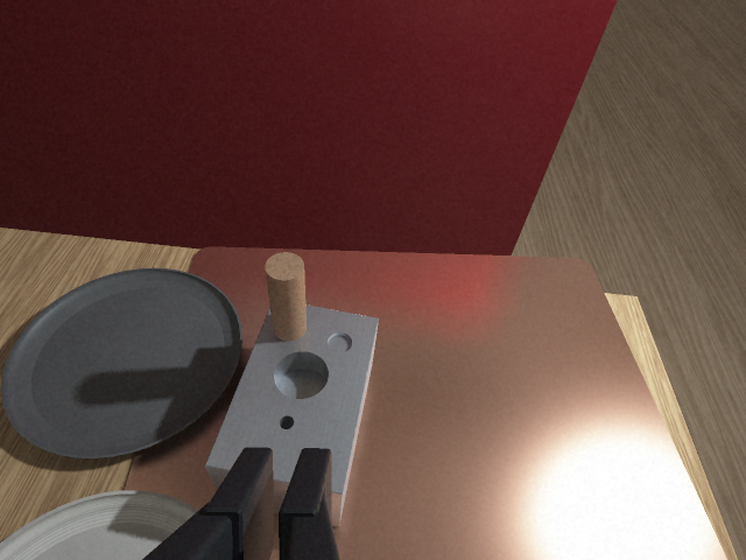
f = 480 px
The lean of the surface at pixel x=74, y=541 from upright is 89°.
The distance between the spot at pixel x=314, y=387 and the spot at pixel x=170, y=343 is 13.1 centimeters.
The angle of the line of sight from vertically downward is 42°.
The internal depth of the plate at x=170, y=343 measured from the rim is 0.9 centimeters.
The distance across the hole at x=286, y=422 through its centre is 0.8 centimeters.
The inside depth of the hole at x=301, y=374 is 2.0 centimeters.
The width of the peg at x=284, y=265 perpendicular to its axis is 2.2 centimeters.
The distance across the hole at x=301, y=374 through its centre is 3.3 centimeters.
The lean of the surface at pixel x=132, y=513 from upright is 68°.
